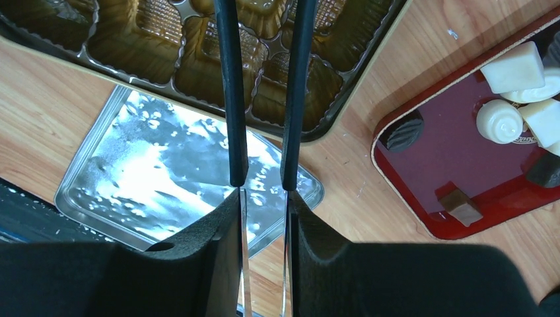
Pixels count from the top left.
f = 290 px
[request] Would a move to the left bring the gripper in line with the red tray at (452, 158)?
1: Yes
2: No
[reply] 2
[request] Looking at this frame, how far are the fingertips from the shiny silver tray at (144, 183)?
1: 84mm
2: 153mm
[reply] 2
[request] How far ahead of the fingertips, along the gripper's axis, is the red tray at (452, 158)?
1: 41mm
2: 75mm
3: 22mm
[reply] 2
